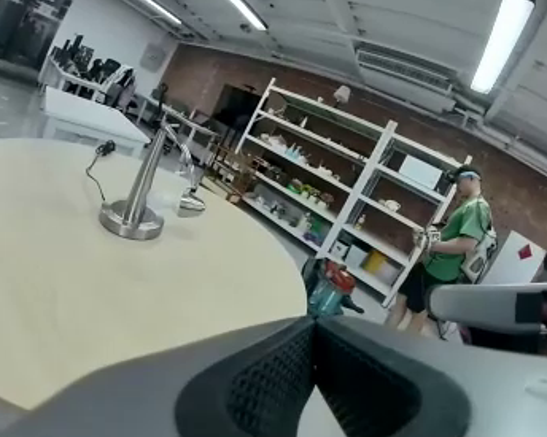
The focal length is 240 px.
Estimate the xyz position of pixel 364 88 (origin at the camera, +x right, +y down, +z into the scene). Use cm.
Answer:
(136.4, -201.9, 320.4)

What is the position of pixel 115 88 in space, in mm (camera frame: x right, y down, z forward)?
(-2621, -2024, 3299)

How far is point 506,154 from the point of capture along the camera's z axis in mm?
2262

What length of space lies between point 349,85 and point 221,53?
331.0 centimetres

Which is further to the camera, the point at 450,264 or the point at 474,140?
the point at 474,140

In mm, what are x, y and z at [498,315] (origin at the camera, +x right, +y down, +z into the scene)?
(129, 61, 101)

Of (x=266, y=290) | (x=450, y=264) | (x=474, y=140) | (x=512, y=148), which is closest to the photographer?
(x=266, y=290)

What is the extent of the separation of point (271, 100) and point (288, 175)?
1.461 m

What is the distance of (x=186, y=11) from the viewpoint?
13.574ft

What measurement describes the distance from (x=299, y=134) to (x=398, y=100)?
1614 millimetres

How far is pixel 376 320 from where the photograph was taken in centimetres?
225.5

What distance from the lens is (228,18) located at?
381.5cm

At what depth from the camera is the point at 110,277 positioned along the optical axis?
0.377 metres

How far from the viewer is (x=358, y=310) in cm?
178.7

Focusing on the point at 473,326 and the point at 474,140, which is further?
the point at 474,140

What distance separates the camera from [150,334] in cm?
31.9

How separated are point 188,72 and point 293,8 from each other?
370.6 cm

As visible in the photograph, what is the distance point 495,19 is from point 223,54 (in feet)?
17.712

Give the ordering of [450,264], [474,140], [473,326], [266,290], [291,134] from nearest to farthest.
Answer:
[473,326] → [266,290] → [450,264] → [474,140] → [291,134]

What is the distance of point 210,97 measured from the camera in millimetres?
4988

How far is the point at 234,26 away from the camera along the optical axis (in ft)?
13.324

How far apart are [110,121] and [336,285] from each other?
1893 millimetres

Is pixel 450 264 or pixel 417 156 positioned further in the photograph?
pixel 417 156
